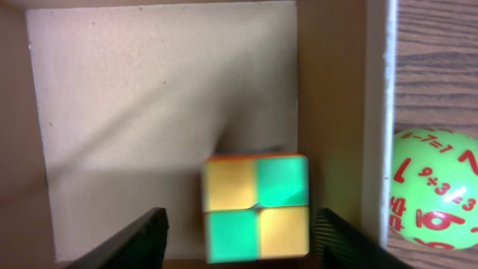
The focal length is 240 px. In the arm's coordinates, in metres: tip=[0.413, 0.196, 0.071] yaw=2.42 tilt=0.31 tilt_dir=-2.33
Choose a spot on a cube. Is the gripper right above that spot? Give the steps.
Cube: at (255, 185)
Going straight down, the gripper lands at: (236, 216)
Offset right in the image ≈ 0.008 m
Offset up in the image ≈ 0.012 m
Image right, in the arm's axes = (cos(yaw), sin(yaw)) = (cos(2.42), sin(2.42)) = (-0.751, 0.661)
Image up, in the arm's axes = (-sin(yaw), cos(yaw)) = (-0.661, -0.751)
Move = offset right * image right + offset up * image up = 0.008 * (-0.751, 0.661) + 0.012 * (-0.661, -0.751) = (-0.014, -0.004) m
Goal = tip + move = (0.413, 0.196) + (-0.014, -0.004) = (0.399, 0.192) m
Length of the move = sqrt((-0.014)^2 + (-0.004)^2) = 0.015 m
Lined up (within 0.02 m)? 0.015 < 0.02, so yes
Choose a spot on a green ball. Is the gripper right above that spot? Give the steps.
Green ball: at (434, 199)
Going straight down, the gripper lands at: (236, 216)
Offset right in the image ≈ 0.092 m
Offset up in the image ≈ 0.003 m
Image right, in the arm's axes = (cos(yaw), sin(yaw)) = (cos(2.42), sin(2.42)) = (-0.751, 0.661)
Image up, in the arm's axes = (-sin(yaw), cos(yaw)) = (-0.661, -0.751)
Move = offset right * image right + offset up * image up = 0.092 * (-0.751, 0.661) + 0.003 * (-0.661, -0.751) = (-0.071, 0.059) m
Goal = tip + move = (0.413, 0.196) + (-0.071, 0.059) = (0.342, 0.255) m
Length of the move = sqrt((-0.071)^2 + 0.059^2) = 0.092 m
Lined up (within 0.02 m)? 0.092 >= 0.02, so no
